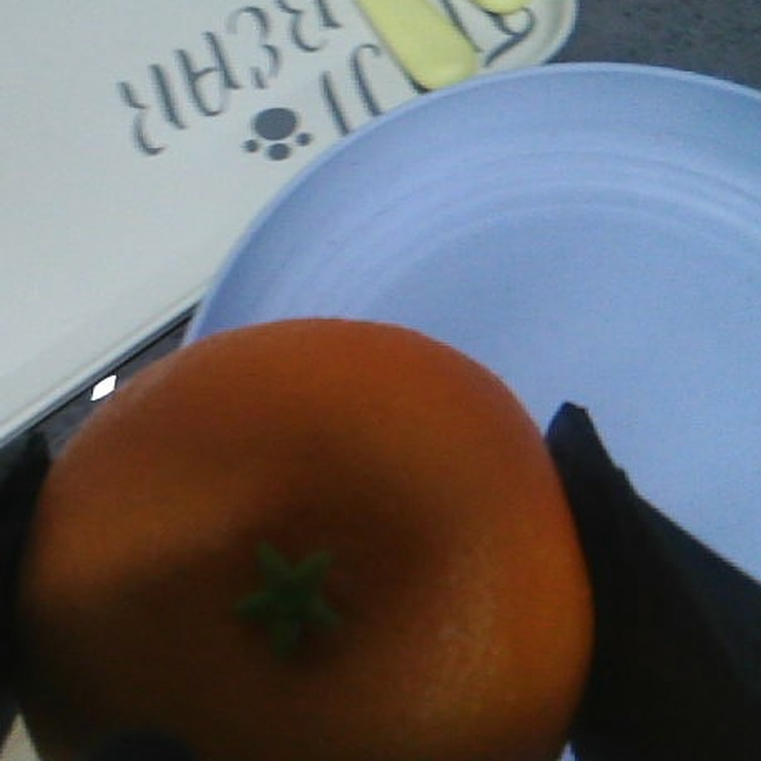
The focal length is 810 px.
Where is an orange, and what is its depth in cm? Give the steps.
Position in the image: (354, 449)
Endpoints: (30, 540), (575, 540)
Size in the image = 575 - 30 = 545 px
True size ≈ 6.2 cm
Depth = focal length * true size / size in the image = 810 * 6.2 / 545 = 9.2 cm
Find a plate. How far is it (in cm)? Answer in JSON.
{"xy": [623, 236], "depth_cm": 24.3}
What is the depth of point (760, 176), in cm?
23.2
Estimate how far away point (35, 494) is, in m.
0.098
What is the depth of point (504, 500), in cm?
8.8
